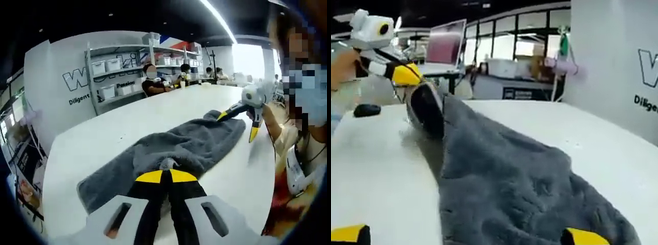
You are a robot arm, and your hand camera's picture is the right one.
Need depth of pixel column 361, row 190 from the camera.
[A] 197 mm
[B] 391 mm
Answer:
A
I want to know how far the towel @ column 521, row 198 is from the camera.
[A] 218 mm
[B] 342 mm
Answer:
A
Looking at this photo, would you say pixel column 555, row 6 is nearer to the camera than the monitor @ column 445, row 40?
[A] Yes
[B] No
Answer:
B
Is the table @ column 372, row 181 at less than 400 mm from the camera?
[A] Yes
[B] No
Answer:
A
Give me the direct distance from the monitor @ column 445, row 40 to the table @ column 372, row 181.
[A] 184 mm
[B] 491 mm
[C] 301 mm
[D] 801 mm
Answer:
D
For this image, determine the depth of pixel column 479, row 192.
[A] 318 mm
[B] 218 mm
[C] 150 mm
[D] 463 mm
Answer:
B
